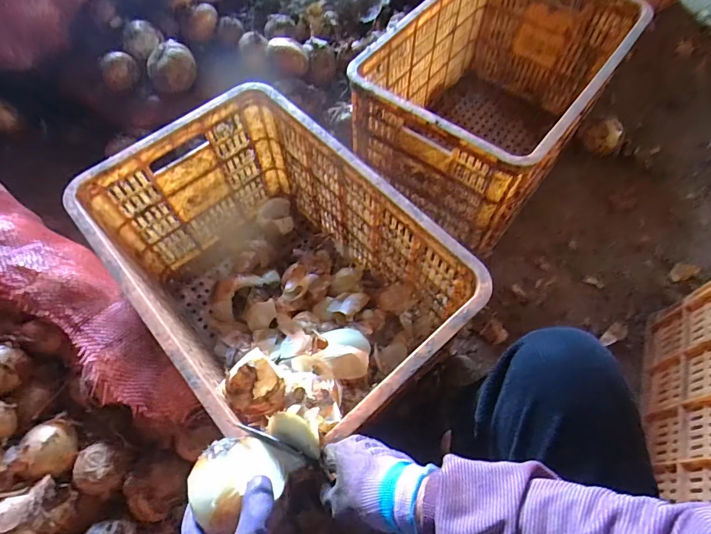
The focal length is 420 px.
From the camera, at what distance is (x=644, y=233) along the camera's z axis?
0.757m

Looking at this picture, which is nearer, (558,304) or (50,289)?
(50,289)

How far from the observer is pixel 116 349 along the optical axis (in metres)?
0.607

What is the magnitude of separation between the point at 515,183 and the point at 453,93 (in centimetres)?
40.7

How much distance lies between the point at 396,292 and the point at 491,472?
38.9cm

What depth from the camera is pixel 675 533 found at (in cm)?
25.3

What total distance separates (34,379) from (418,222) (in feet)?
1.989

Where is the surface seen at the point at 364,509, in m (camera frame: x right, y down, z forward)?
(0.007, 0.194, 0.335)

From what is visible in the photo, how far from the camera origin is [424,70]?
81.9 centimetres

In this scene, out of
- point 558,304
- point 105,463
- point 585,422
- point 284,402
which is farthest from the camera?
point 558,304

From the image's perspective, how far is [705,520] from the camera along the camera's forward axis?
0.807 ft

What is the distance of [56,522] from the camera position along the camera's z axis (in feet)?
1.835

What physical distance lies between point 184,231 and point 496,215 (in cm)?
55.4

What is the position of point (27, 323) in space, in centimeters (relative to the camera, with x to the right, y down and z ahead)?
(-50.2, 8.7, 64.2)

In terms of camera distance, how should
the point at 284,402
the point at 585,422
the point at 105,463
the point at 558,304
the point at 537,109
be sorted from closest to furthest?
the point at 585,422
the point at 284,402
the point at 105,463
the point at 558,304
the point at 537,109

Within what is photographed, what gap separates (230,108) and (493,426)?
567 millimetres

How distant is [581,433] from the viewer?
355 millimetres

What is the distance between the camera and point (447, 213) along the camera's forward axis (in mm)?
762

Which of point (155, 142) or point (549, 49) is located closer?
point (155, 142)

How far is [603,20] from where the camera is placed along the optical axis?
69.9cm

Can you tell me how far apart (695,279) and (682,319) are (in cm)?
14.8

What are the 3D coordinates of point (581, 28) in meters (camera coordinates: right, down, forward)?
(0.395, -0.417, 0.734)

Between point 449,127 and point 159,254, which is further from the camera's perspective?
point 159,254
